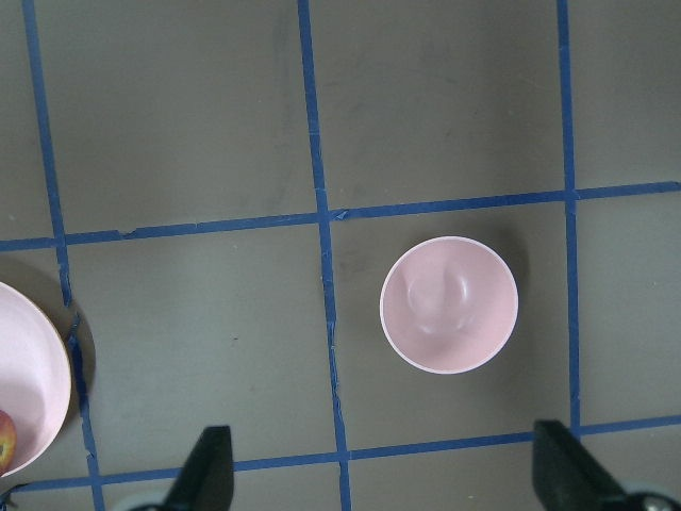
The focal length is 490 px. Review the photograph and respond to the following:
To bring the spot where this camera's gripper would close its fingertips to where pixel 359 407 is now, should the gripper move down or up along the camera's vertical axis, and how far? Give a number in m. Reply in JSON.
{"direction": "down", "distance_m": 0.088}

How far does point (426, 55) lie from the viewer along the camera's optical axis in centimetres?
44.2

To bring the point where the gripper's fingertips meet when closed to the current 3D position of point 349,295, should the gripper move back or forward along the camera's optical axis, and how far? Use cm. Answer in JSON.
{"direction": "forward", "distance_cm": 30.6}

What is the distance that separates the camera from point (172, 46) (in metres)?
0.432

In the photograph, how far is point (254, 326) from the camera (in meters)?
0.465

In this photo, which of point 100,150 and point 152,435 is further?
point 152,435

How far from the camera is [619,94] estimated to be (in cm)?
45.3

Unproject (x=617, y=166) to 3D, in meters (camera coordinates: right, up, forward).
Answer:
(0.258, 0.085, 0.461)

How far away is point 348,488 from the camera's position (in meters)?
0.488

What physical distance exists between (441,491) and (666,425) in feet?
0.777

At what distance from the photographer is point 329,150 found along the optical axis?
44.8 cm

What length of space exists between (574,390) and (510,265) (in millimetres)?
142

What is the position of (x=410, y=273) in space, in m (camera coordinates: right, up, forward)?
(0.063, -0.015, 0.459)

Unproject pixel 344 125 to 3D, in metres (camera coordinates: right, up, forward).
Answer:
(0.002, 0.119, 0.446)

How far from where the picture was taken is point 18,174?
1.441 feet

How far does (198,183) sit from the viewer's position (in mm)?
447

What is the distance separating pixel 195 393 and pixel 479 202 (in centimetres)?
32.3

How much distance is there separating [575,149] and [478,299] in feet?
0.544

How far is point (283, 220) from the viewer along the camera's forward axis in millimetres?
454

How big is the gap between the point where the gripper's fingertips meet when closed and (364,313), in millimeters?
309

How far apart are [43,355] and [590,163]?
1.758ft

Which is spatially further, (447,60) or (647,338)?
(647,338)

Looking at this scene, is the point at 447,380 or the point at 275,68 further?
the point at 447,380

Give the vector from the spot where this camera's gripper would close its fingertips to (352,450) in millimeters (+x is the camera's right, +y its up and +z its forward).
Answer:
(-2, -132, 323)

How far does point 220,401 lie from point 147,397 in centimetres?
6.9
